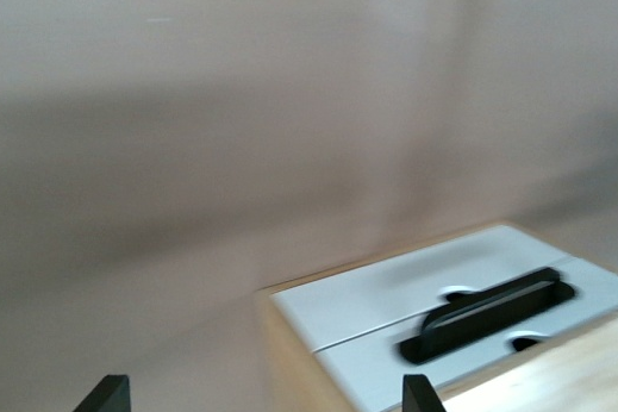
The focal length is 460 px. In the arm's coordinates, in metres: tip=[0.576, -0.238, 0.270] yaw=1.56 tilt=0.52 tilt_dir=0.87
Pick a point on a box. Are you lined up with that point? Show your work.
Box: pixel (559, 395)
Where the gripper would land: (155, 169)
Offset right in the image ~ 0.286 m
Offset up in the image ~ -0.188 m
Image right, in the arm's axes = (cos(yaw), sin(yaw)) = (cos(1.56), sin(1.56)) = (0.011, 1.000)
Image up, in the arm's axes = (-sin(yaw), cos(yaw)) = (-1.000, 0.011)
Move = offset right * image right + offset up * image up = 0.286 * (0.011, 1.000) + (-0.188) * (-1.000, 0.011) = (0.191, 0.284) m
Goal = tip + move = (0.576, -0.238) + (0.191, 0.284) = (0.767, 0.046) m
Distance to move = sqrt(0.191**2 + 0.284**2) = 0.342 m
Lined up (within 0.02 m)? 0.342 >= 0.02, so no
